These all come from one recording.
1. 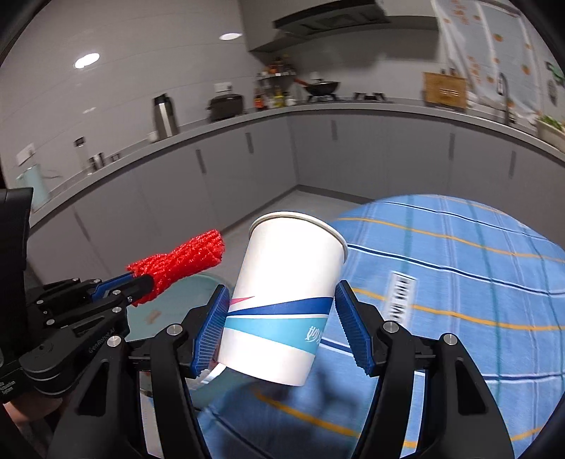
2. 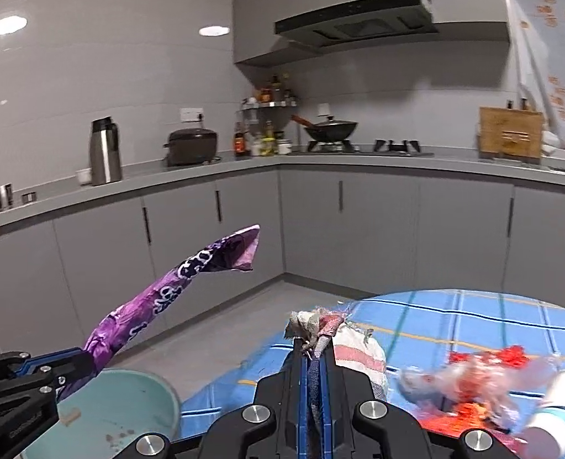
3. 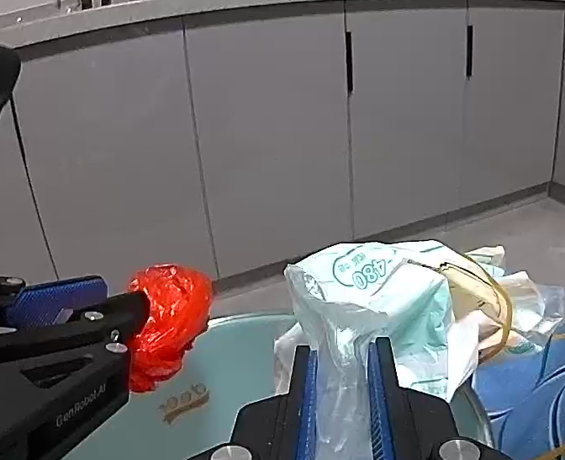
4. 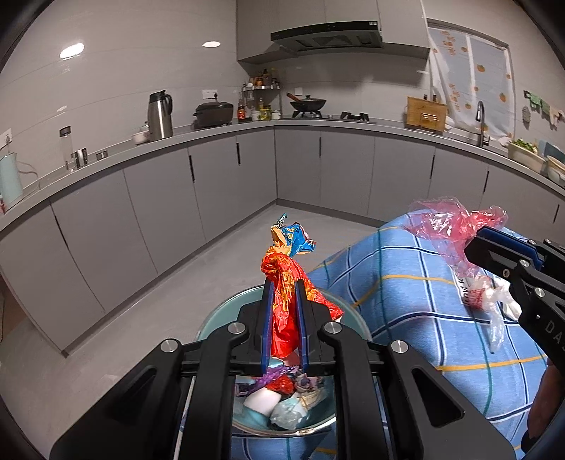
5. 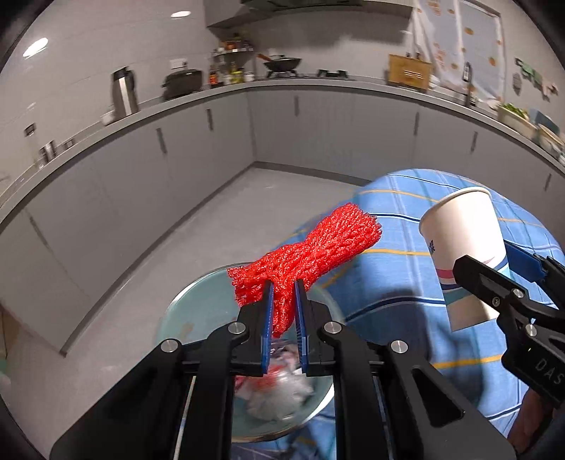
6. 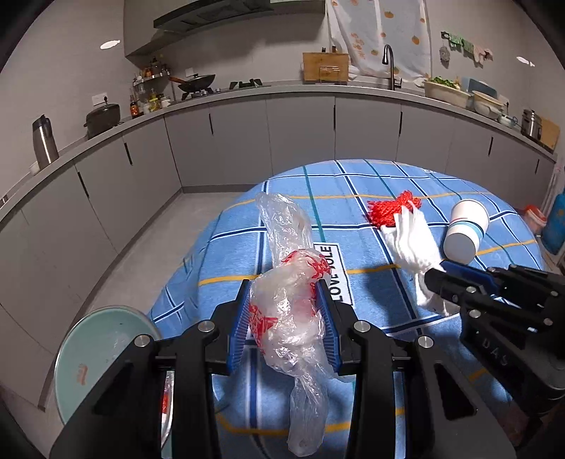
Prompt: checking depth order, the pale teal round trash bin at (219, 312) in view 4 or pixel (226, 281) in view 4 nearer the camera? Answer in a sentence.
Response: Looking at the pale teal round trash bin at (219, 312) in view 4 and pixel (226, 281) in view 4, what sits nearer the lens is the pale teal round trash bin at (219, 312) in view 4.

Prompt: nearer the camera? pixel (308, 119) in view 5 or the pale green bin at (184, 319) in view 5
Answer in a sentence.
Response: Between pixel (308, 119) in view 5 and the pale green bin at (184, 319) in view 5, the lens is nearest to the pale green bin at (184, 319) in view 5.

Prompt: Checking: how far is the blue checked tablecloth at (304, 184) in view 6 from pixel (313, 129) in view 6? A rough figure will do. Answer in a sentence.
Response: The 3D distance between the blue checked tablecloth at (304, 184) in view 6 and pixel (313, 129) in view 6 comes to 105 cm.

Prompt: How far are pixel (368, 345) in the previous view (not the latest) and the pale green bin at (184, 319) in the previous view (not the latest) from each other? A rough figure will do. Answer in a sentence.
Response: Going straight from pixel (368, 345) in the previous view (not the latest) to the pale green bin at (184, 319) in the previous view (not the latest) covers 27 cm.

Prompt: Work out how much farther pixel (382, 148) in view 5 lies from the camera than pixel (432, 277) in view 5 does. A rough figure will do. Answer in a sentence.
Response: The additional distance from the camera to pixel (382, 148) in view 5, beyond pixel (432, 277) in view 5, is 107 cm.

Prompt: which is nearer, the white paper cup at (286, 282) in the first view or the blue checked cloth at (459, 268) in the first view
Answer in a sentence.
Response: Of the white paper cup at (286, 282) in the first view and the blue checked cloth at (459, 268) in the first view, the one in front from the camera's view is the white paper cup.

